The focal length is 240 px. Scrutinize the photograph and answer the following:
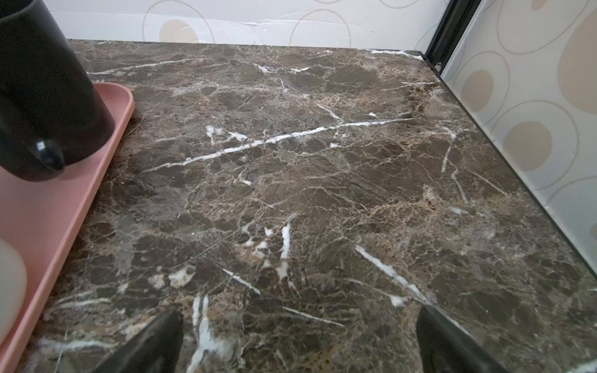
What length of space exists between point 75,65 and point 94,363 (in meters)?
0.194

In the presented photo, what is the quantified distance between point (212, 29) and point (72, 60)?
0.236m

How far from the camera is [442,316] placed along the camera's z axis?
0.282ft

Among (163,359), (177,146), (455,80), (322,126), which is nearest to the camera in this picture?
(163,359)

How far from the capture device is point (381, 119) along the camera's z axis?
0.272 metres

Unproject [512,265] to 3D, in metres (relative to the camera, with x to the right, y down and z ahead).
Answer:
(0.162, 0.056, 0.182)

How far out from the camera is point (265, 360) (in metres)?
0.138

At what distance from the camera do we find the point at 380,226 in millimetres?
193

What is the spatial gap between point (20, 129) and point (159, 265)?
136 mm

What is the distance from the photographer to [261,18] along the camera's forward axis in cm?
36.6

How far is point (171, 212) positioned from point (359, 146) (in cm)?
18.0

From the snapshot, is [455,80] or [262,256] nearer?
[262,256]

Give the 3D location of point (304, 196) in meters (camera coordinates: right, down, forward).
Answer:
(0.005, 0.008, 0.204)

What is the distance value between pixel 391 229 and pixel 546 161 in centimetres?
23.7

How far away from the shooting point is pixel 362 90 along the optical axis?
30.4 centimetres

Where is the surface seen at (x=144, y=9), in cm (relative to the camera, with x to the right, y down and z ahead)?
(-22.2, -23.9, 34.3)

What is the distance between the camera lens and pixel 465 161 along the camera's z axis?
24.4 cm

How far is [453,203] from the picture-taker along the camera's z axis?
0.212m

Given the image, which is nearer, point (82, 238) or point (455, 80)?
point (82, 238)

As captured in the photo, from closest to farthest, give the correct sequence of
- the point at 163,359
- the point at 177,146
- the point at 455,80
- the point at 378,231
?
the point at 163,359, the point at 378,231, the point at 177,146, the point at 455,80

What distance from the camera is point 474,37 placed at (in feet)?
1.202

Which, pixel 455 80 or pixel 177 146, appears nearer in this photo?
pixel 177 146
